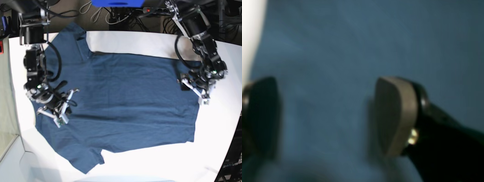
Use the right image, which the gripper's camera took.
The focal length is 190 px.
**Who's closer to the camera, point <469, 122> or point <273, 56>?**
point <273, 56>

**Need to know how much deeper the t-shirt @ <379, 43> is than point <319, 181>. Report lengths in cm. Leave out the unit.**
3.4

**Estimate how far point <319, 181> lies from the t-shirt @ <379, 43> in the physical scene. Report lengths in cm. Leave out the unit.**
10.5

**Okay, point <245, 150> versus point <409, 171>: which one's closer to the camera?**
point <245, 150>

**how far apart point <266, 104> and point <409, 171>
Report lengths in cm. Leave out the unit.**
10.7

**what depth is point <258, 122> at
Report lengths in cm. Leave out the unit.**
7.9

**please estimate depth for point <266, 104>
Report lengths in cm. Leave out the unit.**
8.7

